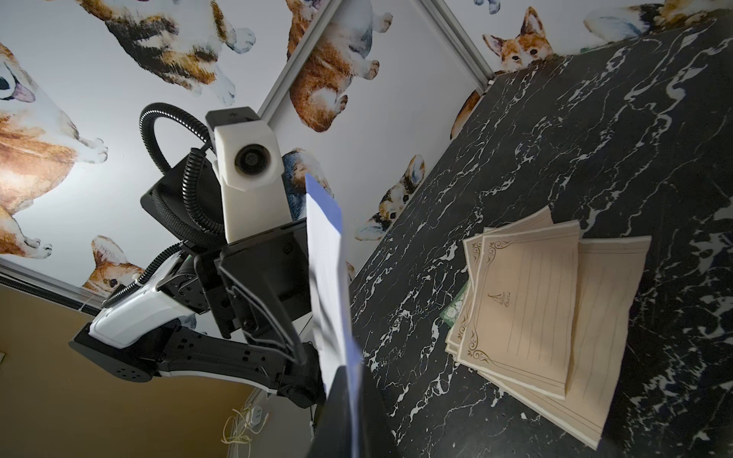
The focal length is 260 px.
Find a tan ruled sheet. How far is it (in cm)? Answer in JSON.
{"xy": [515, 344], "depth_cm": 30.5}
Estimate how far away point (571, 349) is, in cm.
26.2
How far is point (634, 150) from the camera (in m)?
0.323
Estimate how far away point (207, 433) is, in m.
0.908
